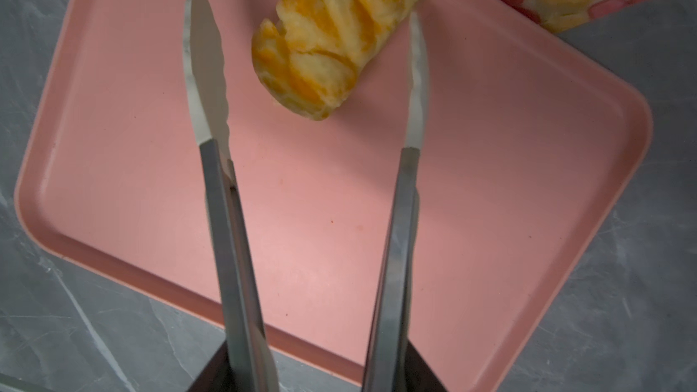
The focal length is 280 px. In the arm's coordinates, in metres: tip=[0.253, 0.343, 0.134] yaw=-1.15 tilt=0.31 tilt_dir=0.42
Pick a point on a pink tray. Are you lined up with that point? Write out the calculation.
Pink tray: pixel (286, 228)
Going straight down, the gripper lands at: (311, 234)
Gap right in the image ≈ -0.019 m
Gap up in the image ≈ 0.004 m
Image right, in the arm's axes = (cos(yaw), sin(yaw)) = (cos(-1.15), sin(-1.15)) = (0.408, -0.913)
Image up, in the arm's axes = (-sin(yaw), cos(yaw)) = (0.913, 0.408)
Move = gap right · image right + gap up · image up = -0.019 · (0.408, -0.913) + 0.004 · (0.913, 0.408) = (-0.004, 0.019) m
Goal = tip + move = (0.253, 0.343) + (-0.004, 0.019) = (0.249, 0.362) m
Distance to move = √((-0.004)² + 0.019²) = 0.019 m
Lined up (within 0.02 m)? 0.019 < 0.02, so yes
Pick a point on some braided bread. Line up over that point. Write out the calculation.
Braided bread: pixel (342, 29)
Going straight down, the gripper lands at: (311, 234)
Gap right in the image ≈ 0.016 m
Gap up in the image ≈ 0.120 m
Image right, in the arm's axes = (cos(yaw), sin(yaw)) = (cos(-1.15), sin(-1.15)) = (0.408, -0.913)
Image up, in the arm's axes = (-sin(yaw), cos(yaw)) = (0.913, 0.408)
Move = gap right · image right + gap up · image up = 0.016 · (0.408, -0.913) + 0.120 · (0.913, 0.408) = (0.116, 0.034) m
Goal = tip + move = (0.253, 0.343) + (0.116, 0.034) = (0.369, 0.377) m
Distance to move = √(0.116² + 0.034²) = 0.121 m
Lined up before the move (within 0.02 m)? 0.121 ≥ 0.02, so no
